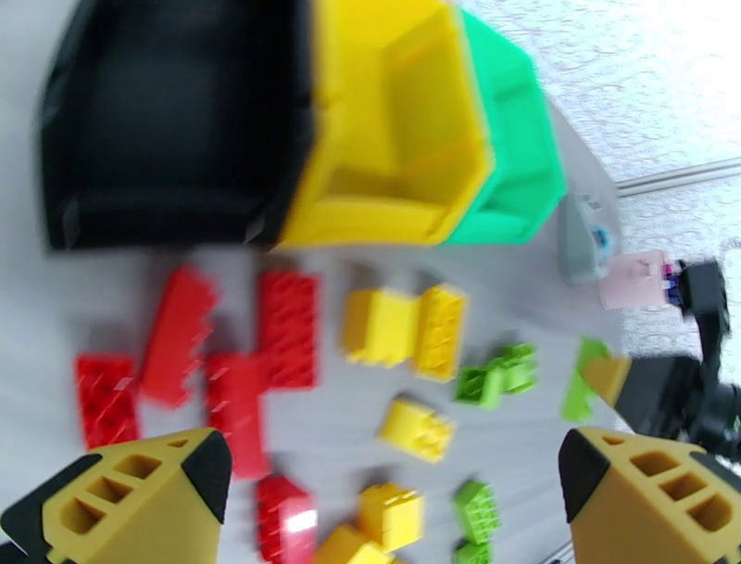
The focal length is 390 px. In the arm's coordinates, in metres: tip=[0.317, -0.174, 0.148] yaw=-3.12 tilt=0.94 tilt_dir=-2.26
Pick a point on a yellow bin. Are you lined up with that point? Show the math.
Yellow bin: pixel (399, 163)
Where the gripper would land if it went straight down: (238, 406)
Error right in the image ≈ 0.117 m
Error up in the image ≈ 0.162 m
Image right, in the arm's axes = (cos(yaw), sin(yaw)) = (cos(-3.12), sin(-3.12)) = (-1.000, -0.022)
Image up, in the arm's axes = (-sin(yaw), cos(yaw)) = (0.022, -1.000)
Move = error right · image right + error up · image up = 0.117 · (-1.000, -0.022) + 0.162 · (0.022, -1.000) = (-0.113, -0.165) m
Goal = tip + move = (0.317, -0.174) + (-0.113, -0.165) = (0.204, -0.339) m
Length of the move = √((-0.113)² + (-0.165)²) = 0.200 m
Lined up (within 0.02 m)? 0.200 ≥ 0.02, so no
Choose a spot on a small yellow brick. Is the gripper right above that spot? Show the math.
Small yellow brick: pixel (389, 519)
Where the gripper would land if it went straight down: (238, 406)
Error right in the image ≈ 0.098 m
Error up in the image ≈ -0.087 m
Image right, in the arm's axes = (cos(yaw), sin(yaw)) = (cos(-3.12), sin(-3.12)) = (-1.000, -0.022)
Image up, in the arm's axes = (-sin(yaw), cos(yaw)) = (0.022, -1.000)
Move = error right · image right + error up · image up = 0.098 · (-1.000, -0.022) + (-0.087) · (0.022, -1.000) = (-0.100, 0.085) m
Goal = tip + move = (0.317, -0.174) + (-0.100, 0.085) = (0.217, -0.089) m
Length of the move = √((-0.100)² + 0.085²) = 0.131 m
Lined up (within 0.02 m)? 0.131 ≥ 0.02, so no
